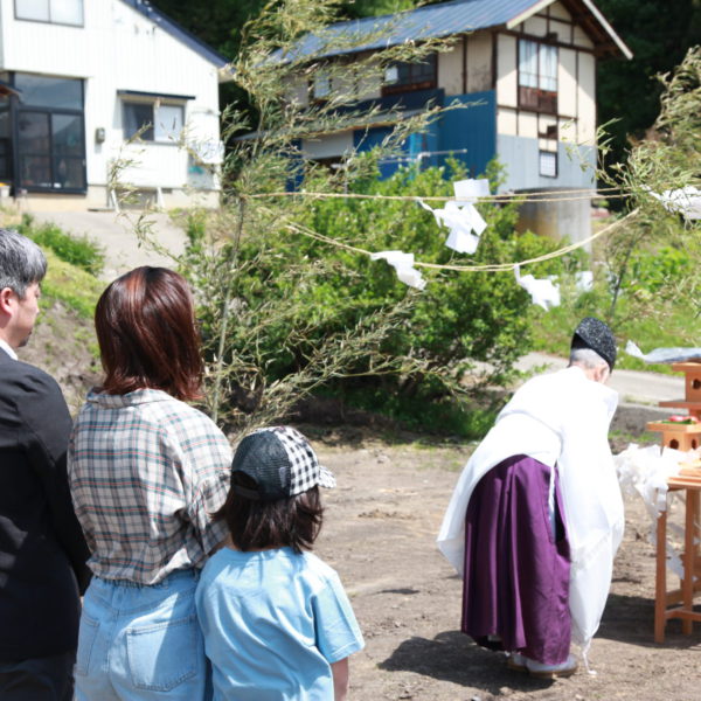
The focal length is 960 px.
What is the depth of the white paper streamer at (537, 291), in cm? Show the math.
Edge pixels: (515, 280), (560, 293)
Actual size ≈ 23.7 cm
Size in pixels = √((560 - 515)² + (293 - 280)²) = 47 px
Distance = focal length × actual size / size in pixels = 960 × 23.7 / 47 = 484.1 cm
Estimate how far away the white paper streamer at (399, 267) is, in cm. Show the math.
Edge pixels: (375, 252), (423, 289)
Actual size ≈ 27.6 cm
Size in pixels = √((423 - 375)² + (289 - 252)²) = 61 px
Distance = focal length × actual size / size in pixels = 960 × 27.6 / 61 = 434.4 cm
